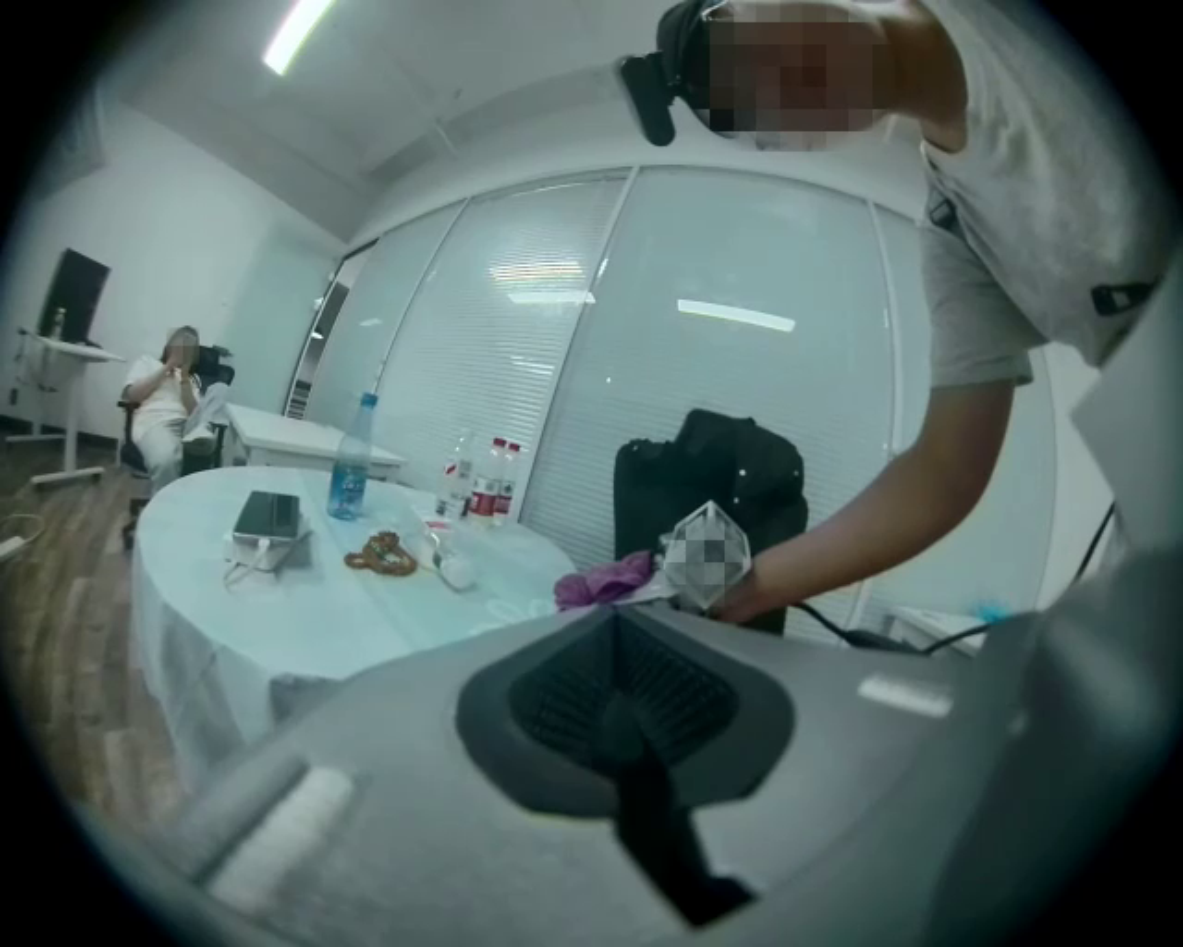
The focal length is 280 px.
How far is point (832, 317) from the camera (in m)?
0.71
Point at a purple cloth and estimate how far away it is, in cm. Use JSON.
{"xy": [605, 583], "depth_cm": 32.3}
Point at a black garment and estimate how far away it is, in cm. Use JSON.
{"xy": [721, 459], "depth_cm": 59.6}
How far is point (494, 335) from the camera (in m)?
1.06
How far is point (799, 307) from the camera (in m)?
0.75
